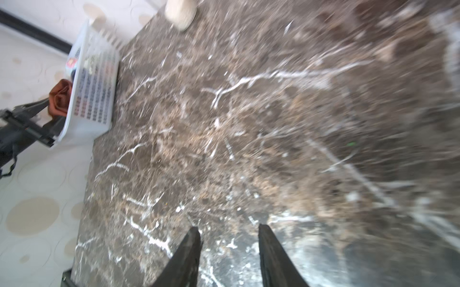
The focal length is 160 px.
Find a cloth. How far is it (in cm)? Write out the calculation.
Location: (61, 92)
Opposite edges: (56, 116), (62, 79)
Size in the image = √((62 − 56)² + (116 − 79)²) = 37 px
Real size ≈ 10.2 cm
Depth = focal length × real size ÷ size in the image = 160 × 10.2 ÷ 37 = 44.1 cm
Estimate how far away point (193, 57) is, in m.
0.319
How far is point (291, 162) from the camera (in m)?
0.177
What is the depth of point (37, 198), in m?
0.512
